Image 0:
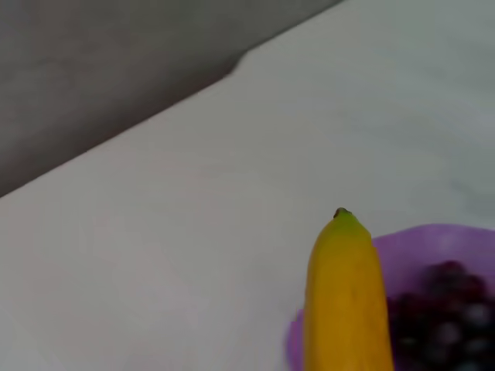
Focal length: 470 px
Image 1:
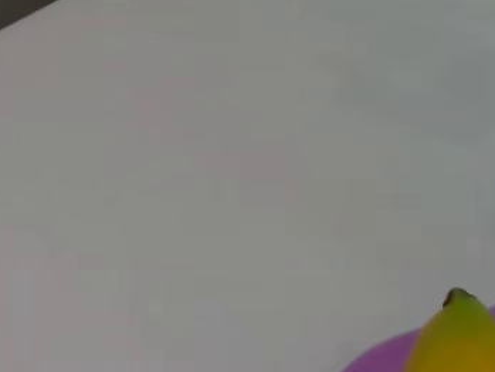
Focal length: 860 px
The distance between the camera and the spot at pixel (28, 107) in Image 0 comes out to 48 cm.
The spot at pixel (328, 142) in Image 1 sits 39 cm from the camera.
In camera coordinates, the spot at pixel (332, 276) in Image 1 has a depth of 34 cm.
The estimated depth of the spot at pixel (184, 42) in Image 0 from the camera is 56 cm.
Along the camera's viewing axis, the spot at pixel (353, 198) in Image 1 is 37 cm out.
